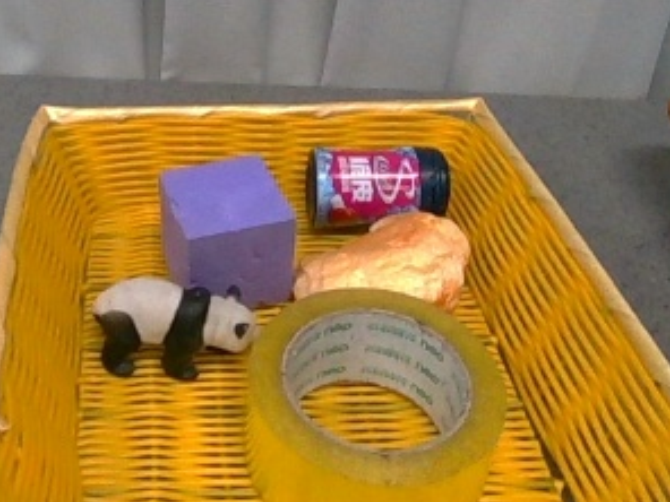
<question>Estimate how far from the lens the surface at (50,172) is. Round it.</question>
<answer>50 cm</answer>
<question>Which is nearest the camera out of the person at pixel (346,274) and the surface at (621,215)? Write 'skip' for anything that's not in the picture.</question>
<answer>skip</answer>
